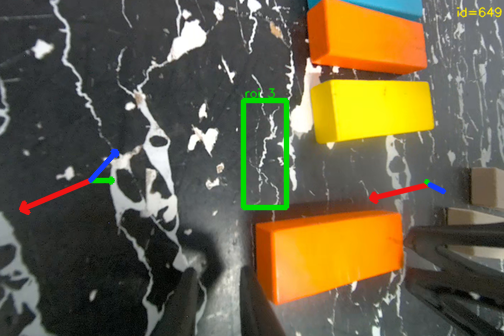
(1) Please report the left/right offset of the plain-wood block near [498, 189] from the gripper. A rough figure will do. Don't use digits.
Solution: Right twenty-one centimetres.
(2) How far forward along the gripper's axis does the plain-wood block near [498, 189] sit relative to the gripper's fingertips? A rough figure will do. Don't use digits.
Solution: Eight centimetres.
